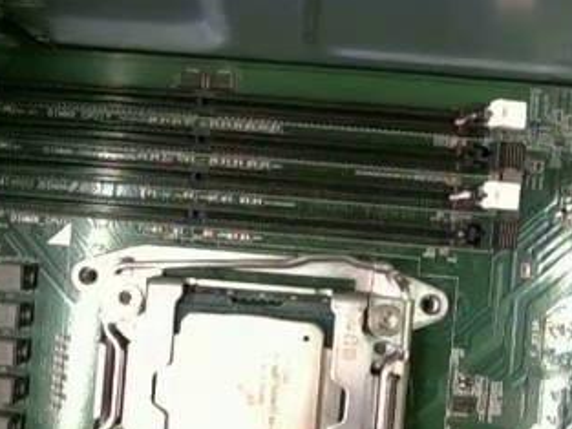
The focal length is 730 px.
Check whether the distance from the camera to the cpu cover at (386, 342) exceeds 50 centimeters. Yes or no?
no
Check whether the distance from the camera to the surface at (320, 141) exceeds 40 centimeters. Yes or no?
no
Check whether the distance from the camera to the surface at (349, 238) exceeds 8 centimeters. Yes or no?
yes
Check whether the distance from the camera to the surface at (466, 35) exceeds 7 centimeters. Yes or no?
yes
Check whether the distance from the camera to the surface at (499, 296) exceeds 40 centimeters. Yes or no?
no
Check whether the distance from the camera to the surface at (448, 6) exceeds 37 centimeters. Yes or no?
no
